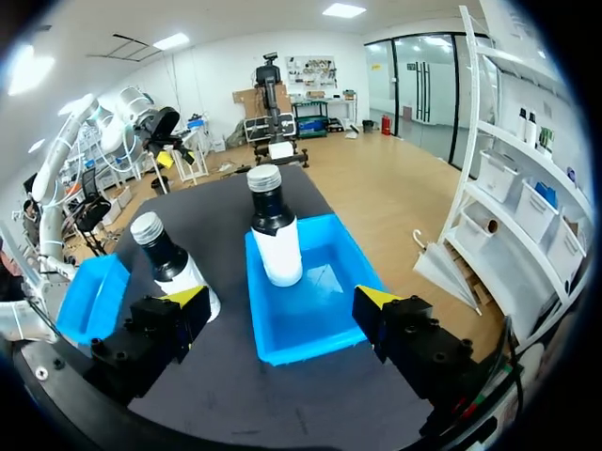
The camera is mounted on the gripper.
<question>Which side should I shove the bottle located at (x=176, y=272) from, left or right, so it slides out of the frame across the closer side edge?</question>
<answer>right</answer>
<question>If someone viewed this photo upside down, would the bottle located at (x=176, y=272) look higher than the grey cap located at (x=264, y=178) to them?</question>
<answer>yes</answer>
